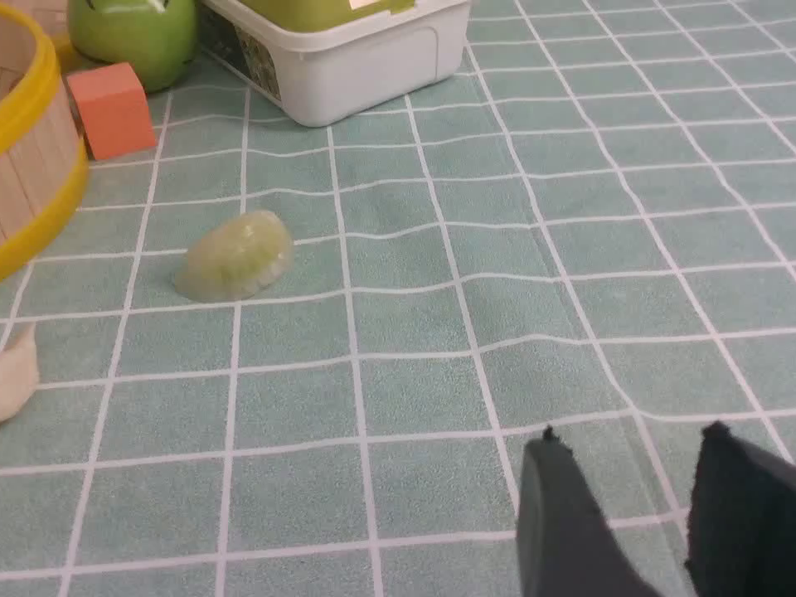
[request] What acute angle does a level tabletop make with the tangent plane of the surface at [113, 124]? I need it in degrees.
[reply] 89
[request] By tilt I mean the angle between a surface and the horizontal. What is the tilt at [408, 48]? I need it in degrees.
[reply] 81
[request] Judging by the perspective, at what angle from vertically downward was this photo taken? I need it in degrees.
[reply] 48
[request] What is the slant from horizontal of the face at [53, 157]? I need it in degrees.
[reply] 89
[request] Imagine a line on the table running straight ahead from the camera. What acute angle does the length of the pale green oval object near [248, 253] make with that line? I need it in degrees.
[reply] 61
